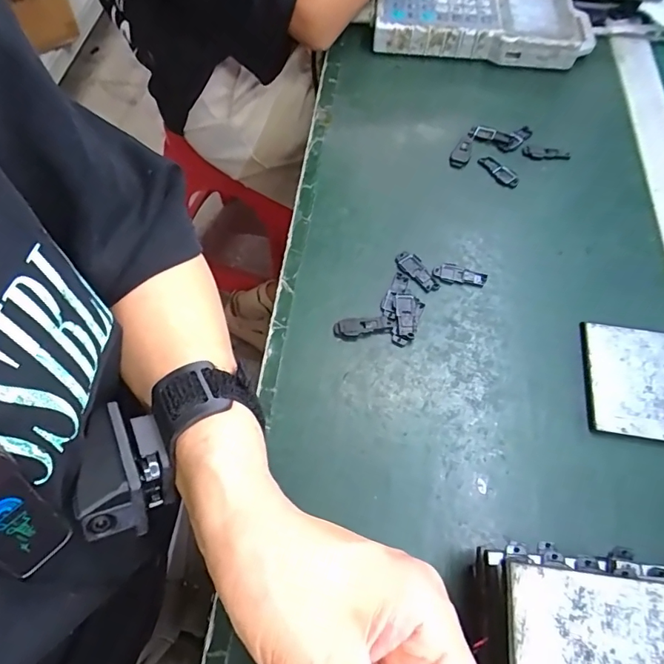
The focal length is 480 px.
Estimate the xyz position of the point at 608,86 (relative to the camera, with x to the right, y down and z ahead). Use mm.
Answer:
(280, -249, 485)

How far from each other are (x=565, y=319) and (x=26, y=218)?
1.102 feet

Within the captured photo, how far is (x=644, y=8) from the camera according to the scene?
1.733ft

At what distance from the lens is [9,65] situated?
7.37 inches

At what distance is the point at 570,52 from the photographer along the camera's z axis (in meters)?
0.468

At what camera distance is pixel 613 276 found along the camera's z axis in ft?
1.221

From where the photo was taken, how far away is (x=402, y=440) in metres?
0.309

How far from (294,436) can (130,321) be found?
0.122 meters

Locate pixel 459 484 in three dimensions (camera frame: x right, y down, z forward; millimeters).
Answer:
(79, 94, 297)

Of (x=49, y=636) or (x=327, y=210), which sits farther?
(x=327, y=210)

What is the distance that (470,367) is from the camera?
333 millimetres

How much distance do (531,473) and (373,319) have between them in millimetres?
144

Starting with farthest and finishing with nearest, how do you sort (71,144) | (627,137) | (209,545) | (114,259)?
(627,137)
(114,259)
(71,144)
(209,545)

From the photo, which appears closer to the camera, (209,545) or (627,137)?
(209,545)

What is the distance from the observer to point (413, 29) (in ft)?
1.529

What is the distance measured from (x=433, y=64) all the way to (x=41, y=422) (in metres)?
0.479

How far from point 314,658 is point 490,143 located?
1.368 feet

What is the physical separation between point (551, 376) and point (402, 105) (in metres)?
0.287

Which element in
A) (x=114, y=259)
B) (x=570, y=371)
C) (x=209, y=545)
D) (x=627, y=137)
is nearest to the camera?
(x=209, y=545)

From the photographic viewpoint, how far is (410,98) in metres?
0.465

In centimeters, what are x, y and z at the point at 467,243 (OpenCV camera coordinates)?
(10.8, -7.0, 37.9)

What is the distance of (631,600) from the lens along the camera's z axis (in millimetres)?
216

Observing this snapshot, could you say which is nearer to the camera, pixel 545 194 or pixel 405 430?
pixel 405 430
